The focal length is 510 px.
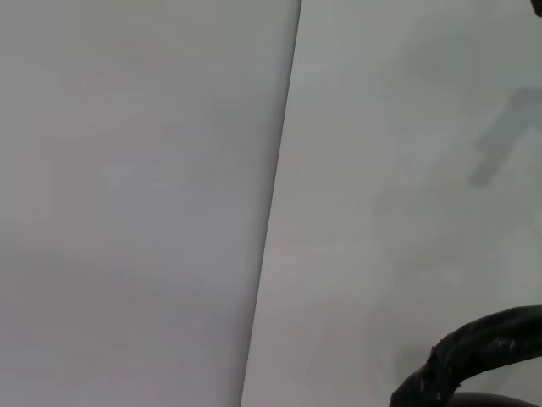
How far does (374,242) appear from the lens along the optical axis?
0.43m

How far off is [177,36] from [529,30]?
287mm

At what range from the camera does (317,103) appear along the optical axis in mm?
539

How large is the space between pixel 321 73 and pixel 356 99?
0.07 metres

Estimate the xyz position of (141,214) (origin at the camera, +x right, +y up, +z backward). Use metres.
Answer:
(-0.093, -0.007, -0.390)

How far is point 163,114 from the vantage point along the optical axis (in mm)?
415

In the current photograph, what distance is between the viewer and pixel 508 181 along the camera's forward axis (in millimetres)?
384

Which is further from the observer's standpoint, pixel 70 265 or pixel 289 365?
pixel 289 365

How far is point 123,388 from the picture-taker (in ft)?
1.20

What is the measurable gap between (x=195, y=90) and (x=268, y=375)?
0.26m

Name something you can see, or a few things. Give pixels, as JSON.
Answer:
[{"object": "handle", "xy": [474, 348]}]

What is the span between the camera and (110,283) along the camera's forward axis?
1.193ft

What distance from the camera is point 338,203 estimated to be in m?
0.47

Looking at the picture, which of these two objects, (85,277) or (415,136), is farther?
(415,136)

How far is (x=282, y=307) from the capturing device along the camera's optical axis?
0.47 meters

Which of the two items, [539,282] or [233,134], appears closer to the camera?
[539,282]

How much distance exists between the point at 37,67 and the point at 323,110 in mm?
284

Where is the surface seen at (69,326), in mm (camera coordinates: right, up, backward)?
(-126, -78, -337)
